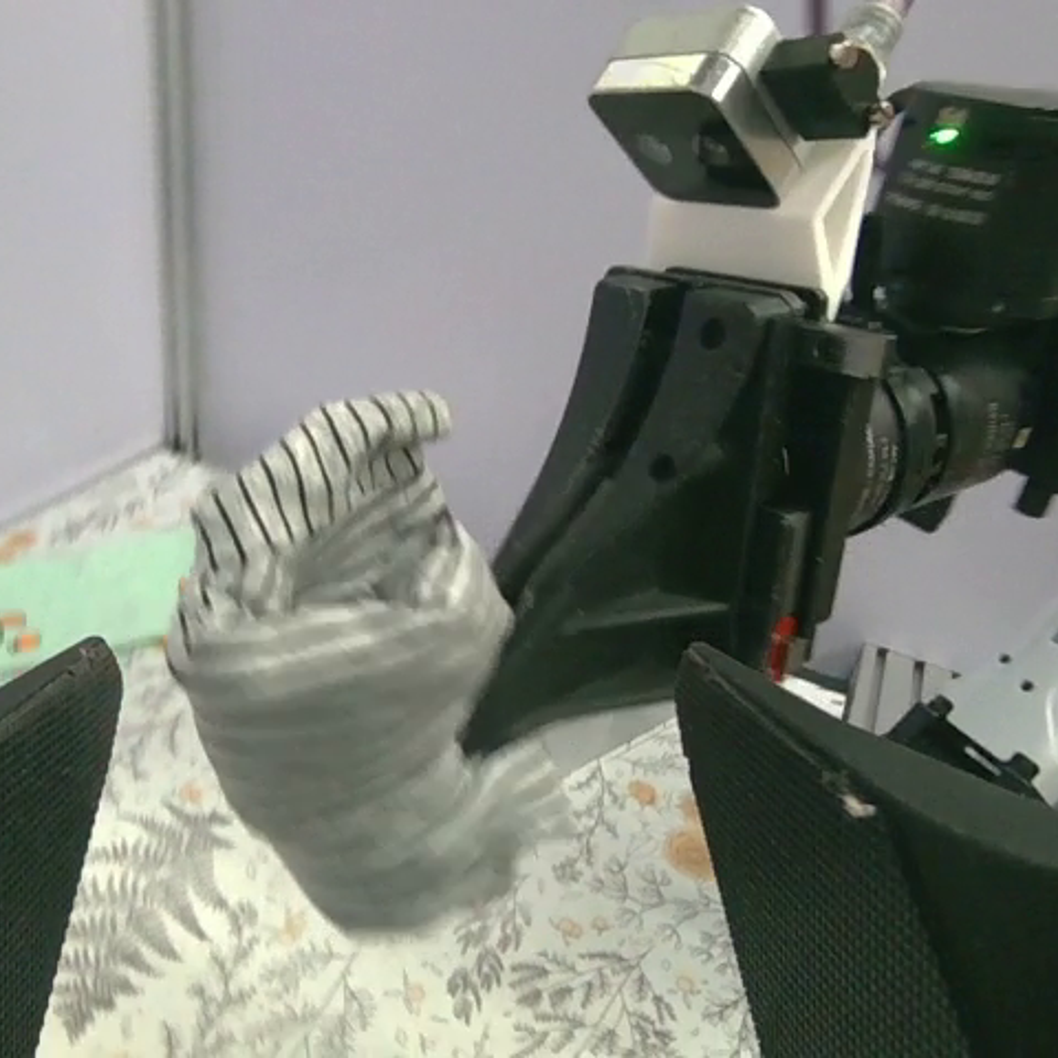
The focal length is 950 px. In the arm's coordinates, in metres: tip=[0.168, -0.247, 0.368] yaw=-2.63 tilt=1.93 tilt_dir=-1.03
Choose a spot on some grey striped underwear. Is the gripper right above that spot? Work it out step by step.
Grey striped underwear: at (342, 611)
Spot straight below the gripper: below the picture
Gap right in the picture ≈ -0.011 m
Gap up in the picture ≈ 0.032 m
Picture right, in the arm's axes = (cos(yaw), sin(yaw)) = (cos(-2.63), sin(-2.63)) = (-0.872, -0.490)
Picture up, in the arm's axes = (-sin(yaw), cos(yaw)) = (0.490, -0.872)
Move = gap right · picture right + gap up · picture up = -0.011 · (-0.872, -0.490) + 0.032 · (0.490, -0.872) = (0.025, -0.023) m
New position = tip + move = (0.168, -0.247) + (0.025, -0.023) = (0.193, -0.270) m
Length of the move = √(0.025² + (-0.023)²) = 0.034 m
Lined up (within 0.02 m)? 0.034 ≥ 0.02, so no
